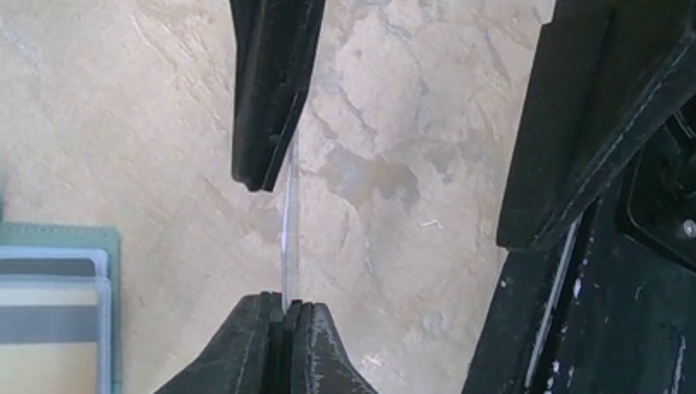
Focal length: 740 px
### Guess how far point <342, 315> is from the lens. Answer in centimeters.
approximately 30.8 centimeters

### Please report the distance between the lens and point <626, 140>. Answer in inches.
approximately 5.7 inches

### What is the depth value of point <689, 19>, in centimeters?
approximately 12.9 centimeters

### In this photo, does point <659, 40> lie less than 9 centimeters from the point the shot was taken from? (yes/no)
no

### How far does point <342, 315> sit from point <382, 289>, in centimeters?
approximately 2.3 centimeters

